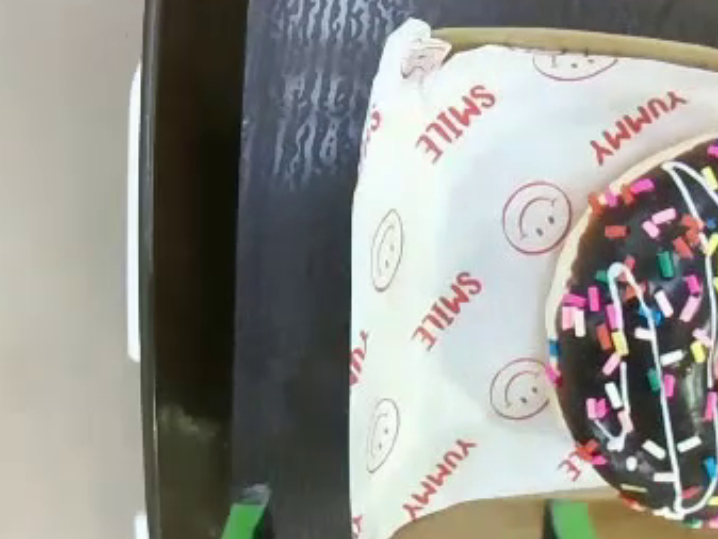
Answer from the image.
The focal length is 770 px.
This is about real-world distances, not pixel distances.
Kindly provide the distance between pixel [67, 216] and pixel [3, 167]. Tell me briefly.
Somewhere around 0.05 m.
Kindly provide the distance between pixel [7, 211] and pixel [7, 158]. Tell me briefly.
Somewhere around 0.03 m.
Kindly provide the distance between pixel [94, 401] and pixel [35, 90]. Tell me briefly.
Somewhere around 0.18 m.
